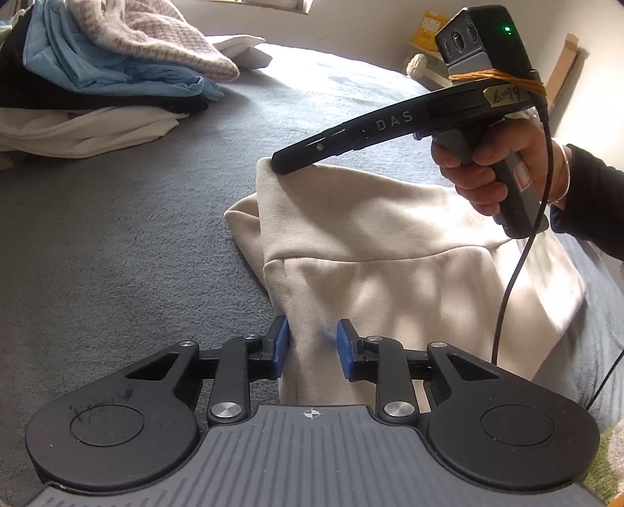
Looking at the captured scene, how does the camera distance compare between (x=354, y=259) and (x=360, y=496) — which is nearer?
(x=360, y=496)

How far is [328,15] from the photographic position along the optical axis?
4.111ft

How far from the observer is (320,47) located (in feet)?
4.598

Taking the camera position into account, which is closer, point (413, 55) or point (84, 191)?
point (84, 191)

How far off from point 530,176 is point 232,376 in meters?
0.238

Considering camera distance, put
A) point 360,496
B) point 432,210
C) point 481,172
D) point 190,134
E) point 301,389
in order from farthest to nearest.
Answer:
point 190,134
point 432,210
point 481,172
point 301,389
point 360,496

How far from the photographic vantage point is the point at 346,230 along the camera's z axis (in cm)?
19.8

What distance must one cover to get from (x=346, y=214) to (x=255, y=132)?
0.189 m

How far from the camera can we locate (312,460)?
4.7 cm

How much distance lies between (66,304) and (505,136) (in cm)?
31.0

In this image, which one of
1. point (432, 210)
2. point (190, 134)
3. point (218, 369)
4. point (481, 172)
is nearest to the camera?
point (218, 369)

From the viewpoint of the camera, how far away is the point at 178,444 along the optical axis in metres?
0.047

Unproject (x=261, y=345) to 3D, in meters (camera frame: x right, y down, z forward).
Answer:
(-0.019, 0.034, 0.106)

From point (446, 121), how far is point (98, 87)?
0.311 meters

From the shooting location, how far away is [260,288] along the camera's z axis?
18.9 cm

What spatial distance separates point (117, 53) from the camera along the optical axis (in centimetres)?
20.8

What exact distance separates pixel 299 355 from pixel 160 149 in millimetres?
246

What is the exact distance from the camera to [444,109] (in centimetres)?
13.5

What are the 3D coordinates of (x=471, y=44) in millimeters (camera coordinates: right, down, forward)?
(104, -138, 132)

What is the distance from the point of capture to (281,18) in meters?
1.209

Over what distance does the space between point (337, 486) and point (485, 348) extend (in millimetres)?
180

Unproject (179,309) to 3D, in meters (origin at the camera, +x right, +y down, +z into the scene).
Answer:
(-0.081, 0.032, 0.163)

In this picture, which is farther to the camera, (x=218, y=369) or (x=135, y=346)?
(x=135, y=346)
